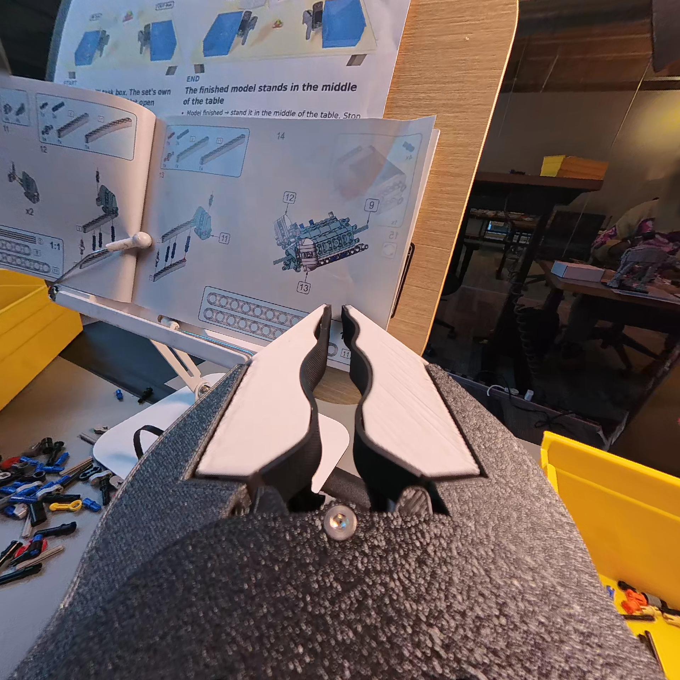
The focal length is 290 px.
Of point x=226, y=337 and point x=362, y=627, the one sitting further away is point x=226, y=337.
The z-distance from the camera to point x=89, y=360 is 16.3 in.
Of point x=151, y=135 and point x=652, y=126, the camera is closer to point x=151, y=135.
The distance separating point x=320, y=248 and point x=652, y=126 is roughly 147.9 in.
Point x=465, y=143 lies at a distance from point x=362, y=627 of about 6.6 in.
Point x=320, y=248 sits 6.0 in from the camera.
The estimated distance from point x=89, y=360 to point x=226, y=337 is 15.1 in.
